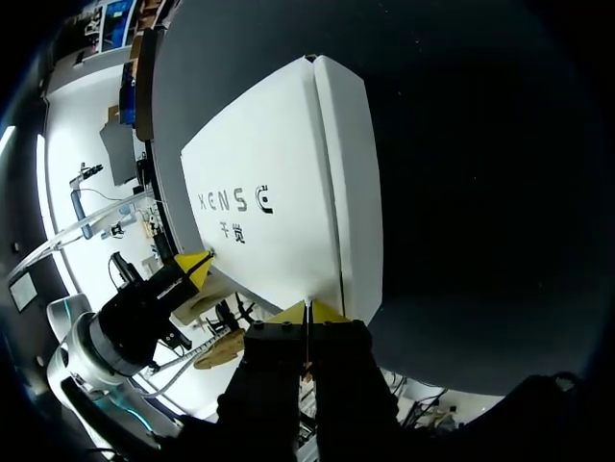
depth at the spot at pixel (323, 154): 7cm
the spot at pixel (355, 142) distance from lens: 7cm
foreground pick, the spot at pixel (367, 95) vs the spot at pixel (191, 146): The spot at pixel (367, 95)
the spot at pixel (369, 248) z-depth: 9cm
true distance the spot at pixel (225, 361) to the spot at pixel (191, 146): 260cm
